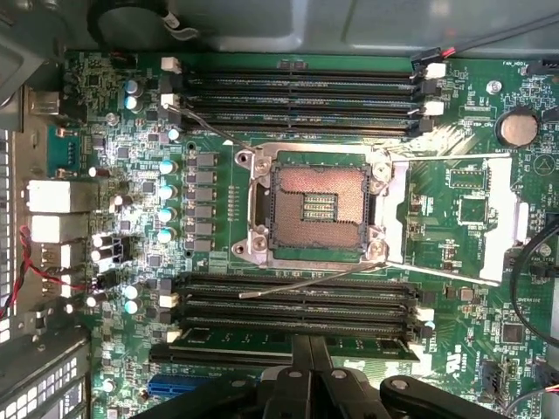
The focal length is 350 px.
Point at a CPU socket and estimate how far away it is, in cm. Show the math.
Location: (325, 201)
Endpoints: (248, 204), (395, 209)
Size in pixels = sqrt((395 - 248)^2 + (209 - 204)^2) = 147 px
Physical size: about 8.6 cm
Distance = focal length * physical size / size in pixels = 350 * 8.6 / 147 = 20.5 cm
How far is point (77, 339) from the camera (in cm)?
21.2
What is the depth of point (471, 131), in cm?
20.3
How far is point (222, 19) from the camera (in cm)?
17.8
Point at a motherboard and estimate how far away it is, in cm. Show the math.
Location: (379, 170)
Endpoints: (87, 235), (526, 240)
Size in pixels = sqrt((526 - 87)^2 + (240 - 235)^2) = 439 px
Physical size: about 24.2 cm
Distance = focal length * physical size / size in pixels = 350 * 24.2 / 439 = 19.3 cm
